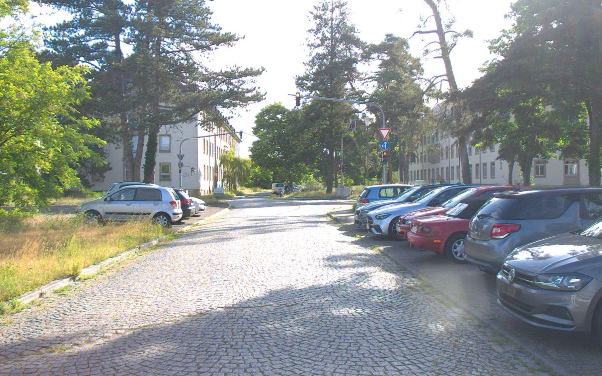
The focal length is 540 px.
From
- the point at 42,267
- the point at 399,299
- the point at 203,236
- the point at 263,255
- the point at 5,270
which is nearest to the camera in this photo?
the point at 399,299

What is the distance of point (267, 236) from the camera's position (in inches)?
625

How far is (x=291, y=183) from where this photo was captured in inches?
3095

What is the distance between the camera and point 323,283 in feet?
27.4

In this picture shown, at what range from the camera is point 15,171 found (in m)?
15.9

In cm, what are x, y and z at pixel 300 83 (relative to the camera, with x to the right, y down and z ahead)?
(-7, -1153, 6188)

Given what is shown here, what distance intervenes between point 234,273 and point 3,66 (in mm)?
14396

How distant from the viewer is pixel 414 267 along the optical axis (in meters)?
10.2

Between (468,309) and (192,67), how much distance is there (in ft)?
111

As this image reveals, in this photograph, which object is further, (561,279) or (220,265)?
(220,265)

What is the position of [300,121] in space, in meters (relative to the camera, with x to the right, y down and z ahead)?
(-0.02, -8.95, 76.31)

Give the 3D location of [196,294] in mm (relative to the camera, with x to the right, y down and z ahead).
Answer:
(-1470, 1432, 7587)

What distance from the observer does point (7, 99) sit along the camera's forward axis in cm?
1889

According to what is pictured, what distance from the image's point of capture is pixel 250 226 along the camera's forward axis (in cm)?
1999

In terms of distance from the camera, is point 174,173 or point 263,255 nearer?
point 263,255

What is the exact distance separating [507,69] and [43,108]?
54.7ft

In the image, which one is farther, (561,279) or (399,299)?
(399,299)

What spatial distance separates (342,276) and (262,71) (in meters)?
33.7

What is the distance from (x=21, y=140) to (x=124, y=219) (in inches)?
276

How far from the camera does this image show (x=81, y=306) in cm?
710

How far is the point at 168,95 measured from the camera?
119ft

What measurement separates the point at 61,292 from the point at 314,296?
3.98 m

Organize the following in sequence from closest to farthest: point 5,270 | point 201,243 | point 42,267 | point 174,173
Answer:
point 5,270 < point 42,267 < point 201,243 < point 174,173
